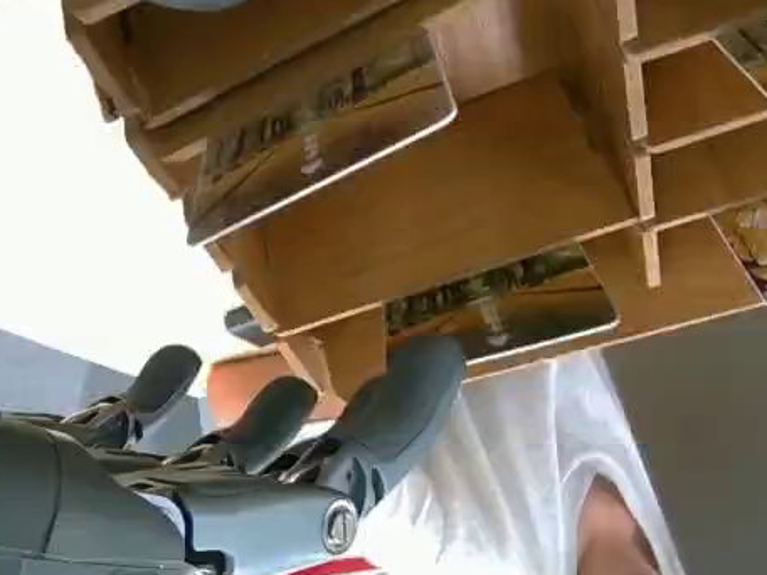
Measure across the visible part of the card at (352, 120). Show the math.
True size ≈ 5.5 cm
Edges: (186, 206), (442, 74)
Size in the image = √((442 − 186)² + (206 − 74)²) = 288 px
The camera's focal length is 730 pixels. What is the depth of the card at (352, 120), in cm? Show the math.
Depth = focal length × true size ÷ size in the image = 730 × 5.5 ÷ 288 = 13.9 cm
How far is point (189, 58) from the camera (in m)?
0.16
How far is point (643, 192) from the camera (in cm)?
17.0
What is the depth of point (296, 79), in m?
0.15
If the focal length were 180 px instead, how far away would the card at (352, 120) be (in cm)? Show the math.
Depth = focal length × true size ÷ size in the image = 180 × 5.5 ÷ 288 = 3.4 cm
